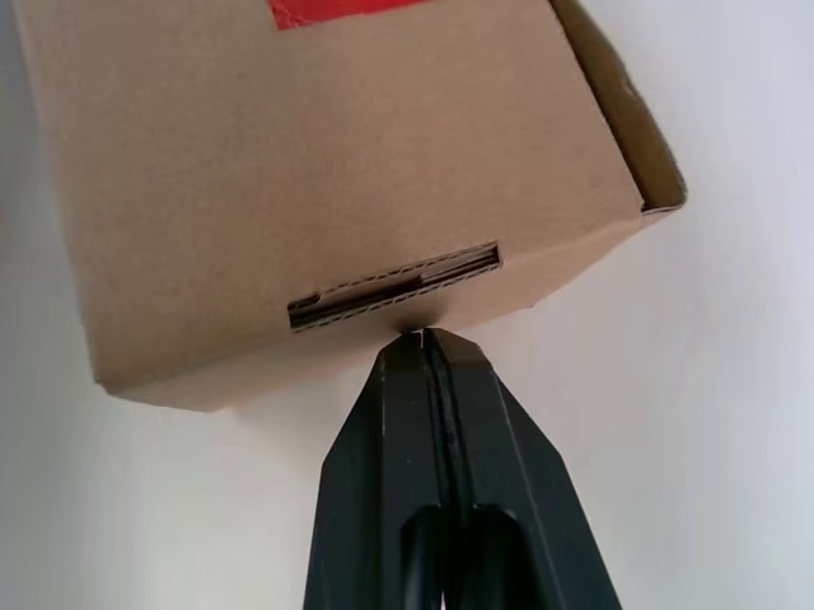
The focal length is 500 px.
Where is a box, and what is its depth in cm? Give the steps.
Pixel: (286, 197)
Edge pixels: (63, 216), (636, 94)
Apparent size = √((636 − 63)² + (216 − 94)²) = 586 px
Real size ≈ 9.7 cm
Distance = focal length × real size ÷ apparent size = 500 × 9.7 ÷ 586 = 8.3 cm
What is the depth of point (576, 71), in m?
0.09
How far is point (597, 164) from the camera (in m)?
0.09
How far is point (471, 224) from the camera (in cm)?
8.1
